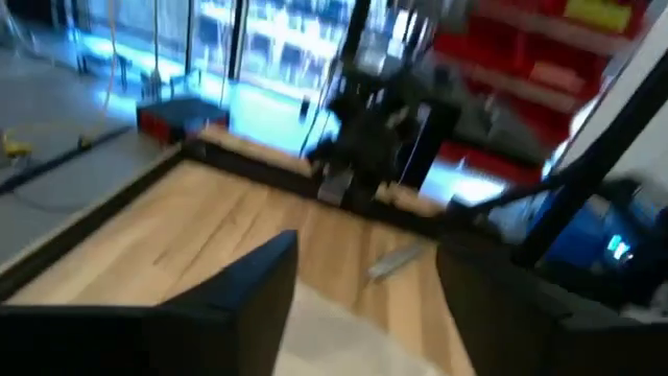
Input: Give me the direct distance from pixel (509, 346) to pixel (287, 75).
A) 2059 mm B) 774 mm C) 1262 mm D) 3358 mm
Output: D) 3358 mm
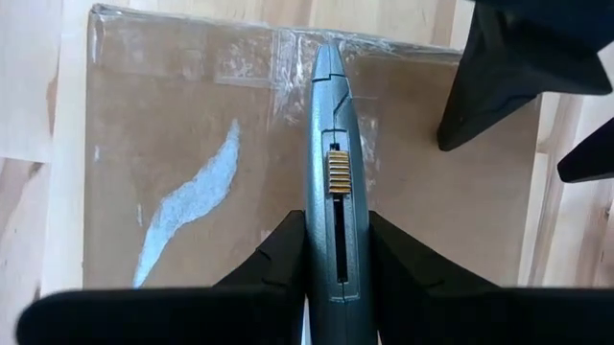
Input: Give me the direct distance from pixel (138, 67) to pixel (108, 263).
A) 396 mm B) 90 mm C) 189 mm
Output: B) 90 mm
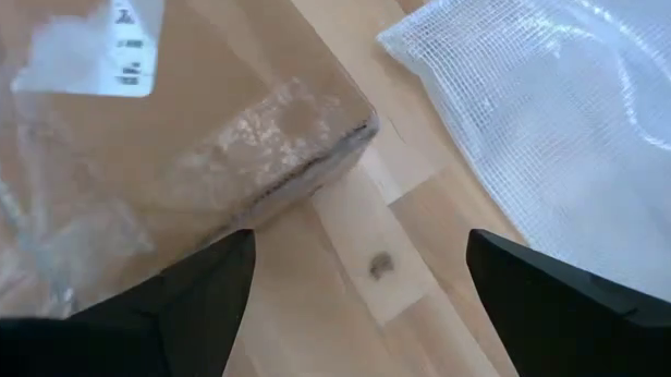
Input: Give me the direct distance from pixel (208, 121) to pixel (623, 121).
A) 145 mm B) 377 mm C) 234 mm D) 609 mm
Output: C) 234 mm
